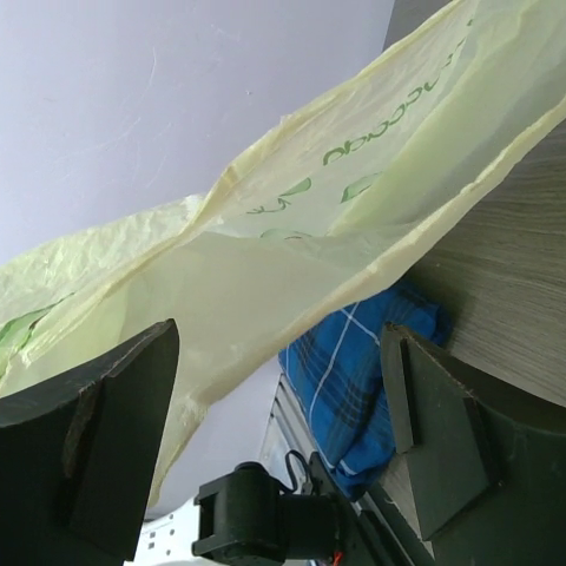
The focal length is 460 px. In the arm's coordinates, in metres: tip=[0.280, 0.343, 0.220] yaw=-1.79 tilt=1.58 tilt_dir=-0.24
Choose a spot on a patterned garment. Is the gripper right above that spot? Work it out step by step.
Patterned garment: at (331, 364)
Where the gripper would land: right of the picture
Offset right in the picture ~ -0.225 m
Offset up in the picture ~ 0.144 m
Picture right, in the arm's axes = (cos(yaw), sin(yaw)) = (cos(-1.79), sin(-1.79)) = (-0.217, -0.976)
Picture up, in the arm's axes = (-sin(yaw), cos(yaw)) = (0.976, -0.217)
Move = offset right * picture right + offset up * picture up = -0.225 * (-0.217, -0.976) + 0.144 * (0.976, -0.217) = (0.189, 0.188) m
New position = tip + move = (0.280, 0.343) + (0.189, 0.188) = (0.469, 0.531) m
Distance to move = sqrt(0.189**2 + 0.188**2) = 0.267 m
Lined up (within 0.02 m)? 0.267 >= 0.02, so no
